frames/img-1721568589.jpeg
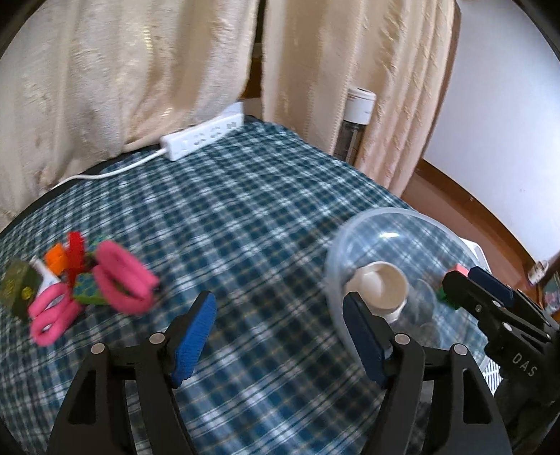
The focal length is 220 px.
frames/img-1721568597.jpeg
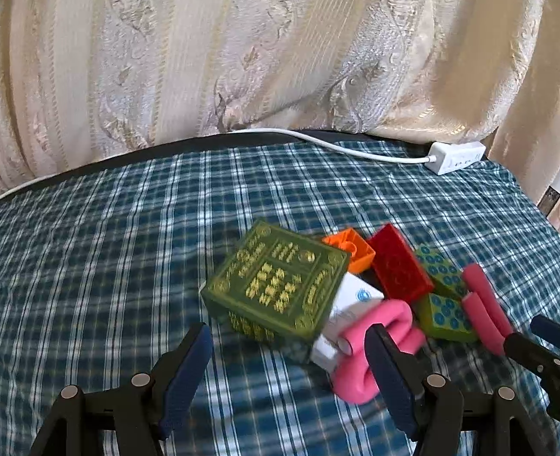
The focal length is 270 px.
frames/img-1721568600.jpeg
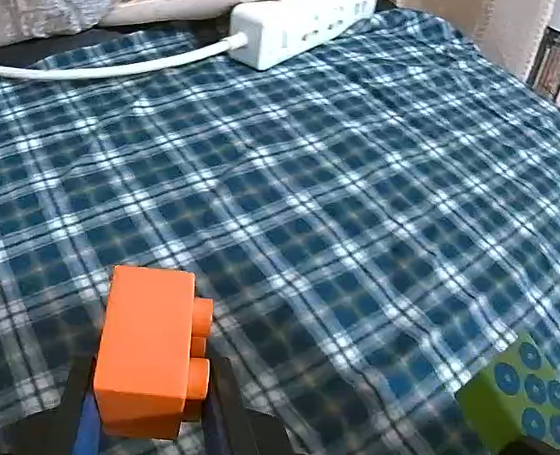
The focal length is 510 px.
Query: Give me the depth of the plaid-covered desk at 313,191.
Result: 10.8in
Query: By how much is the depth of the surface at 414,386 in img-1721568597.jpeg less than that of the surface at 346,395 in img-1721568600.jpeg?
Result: 5.0in
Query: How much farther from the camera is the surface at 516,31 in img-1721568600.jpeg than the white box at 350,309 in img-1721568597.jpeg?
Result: 14.9in
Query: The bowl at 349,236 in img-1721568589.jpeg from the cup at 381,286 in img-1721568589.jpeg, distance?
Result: 2.4in
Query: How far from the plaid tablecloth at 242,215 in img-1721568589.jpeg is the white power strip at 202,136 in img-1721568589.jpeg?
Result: 8.6in
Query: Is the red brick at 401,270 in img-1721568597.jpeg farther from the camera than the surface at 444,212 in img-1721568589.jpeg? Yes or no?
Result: no
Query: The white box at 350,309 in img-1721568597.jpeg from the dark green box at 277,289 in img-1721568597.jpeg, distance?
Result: 2.3in
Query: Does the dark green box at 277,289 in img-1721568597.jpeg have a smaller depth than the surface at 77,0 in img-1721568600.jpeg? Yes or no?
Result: yes
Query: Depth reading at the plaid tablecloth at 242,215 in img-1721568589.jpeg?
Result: 10.4in
